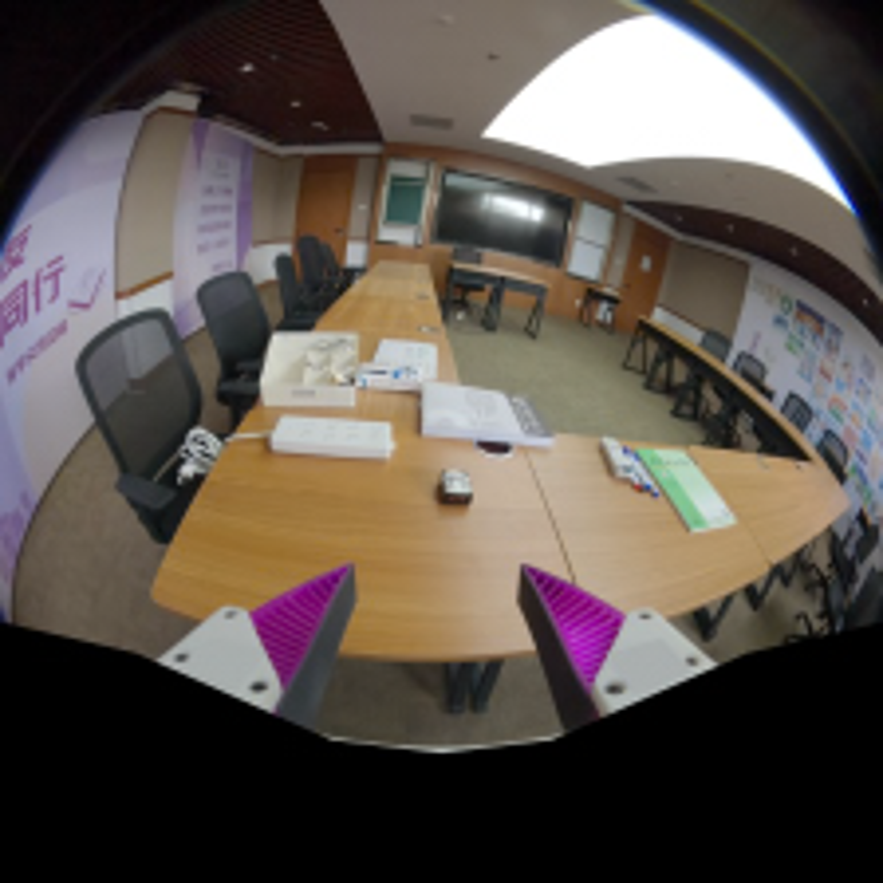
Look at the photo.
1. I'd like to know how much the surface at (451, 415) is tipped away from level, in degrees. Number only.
1
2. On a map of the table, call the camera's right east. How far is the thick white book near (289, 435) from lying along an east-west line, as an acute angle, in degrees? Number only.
6
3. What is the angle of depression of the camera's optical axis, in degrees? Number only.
35
